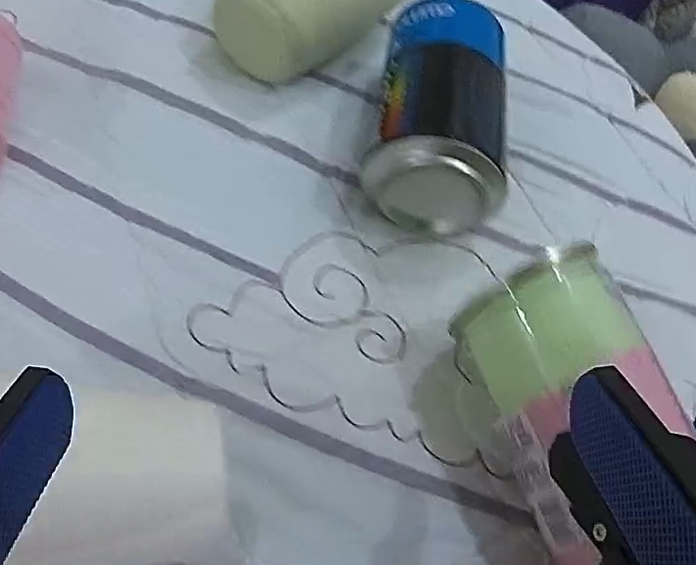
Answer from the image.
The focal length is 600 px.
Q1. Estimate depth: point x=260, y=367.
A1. 23.5 cm

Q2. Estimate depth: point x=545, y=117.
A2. 33.9 cm

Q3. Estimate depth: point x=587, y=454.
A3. 10.6 cm

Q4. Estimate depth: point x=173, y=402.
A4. 17.7 cm

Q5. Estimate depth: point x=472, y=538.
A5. 21.5 cm

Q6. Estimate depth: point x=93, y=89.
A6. 28.8 cm

